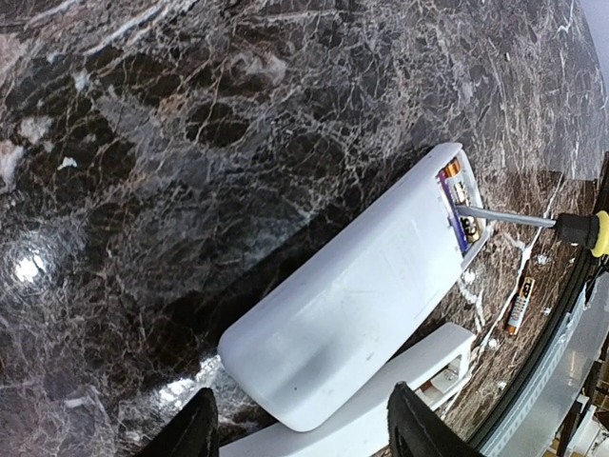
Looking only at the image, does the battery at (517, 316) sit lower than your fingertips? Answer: no
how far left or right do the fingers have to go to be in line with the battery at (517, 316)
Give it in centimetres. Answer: 15.8 cm right
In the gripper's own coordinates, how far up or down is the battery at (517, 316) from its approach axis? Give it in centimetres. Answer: 5.0 cm down
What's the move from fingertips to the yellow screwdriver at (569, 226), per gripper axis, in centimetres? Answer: 10.6 cm right, 4.8 cm up, 2.9 cm forward
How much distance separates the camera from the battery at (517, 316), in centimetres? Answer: 19.5 cm
